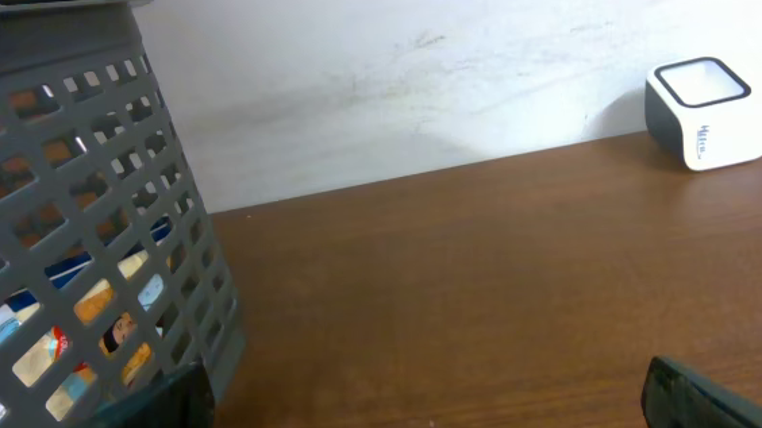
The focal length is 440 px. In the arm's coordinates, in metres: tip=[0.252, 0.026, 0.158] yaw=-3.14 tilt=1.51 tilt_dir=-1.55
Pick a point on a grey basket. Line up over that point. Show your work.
Grey basket: pixel (95, 174)
Going straight down, the gripper lands: below the image
Error right in the image ≈ -0.179 m
Error up in the image ≈ 0.149 m
Image right, in the arm's axes = (cos(yaw), sin(yaw)) = (cos(-3.14), sin(-3.14)) = (-1.000, -0.002)
Image up, in the arm's axes = (-sin(yaw), cos(yaw)) = (0.002, -1.000)
Move = error right × image right + error up × image up = -0.179 × (-1.000, -0.002) + 0.149 × (0.002, -1.000) = (0.179, -0.149) m
New position = tip + move = (0.252, 0.026) + (0.179, -0.149) = (0.431, -0.123) m
Distance to move = √(0.179² + (-0.149)²) = 0.233 m
Lined up before moving (within 0.02 m)? 0.233 ≥ 0.02, so no
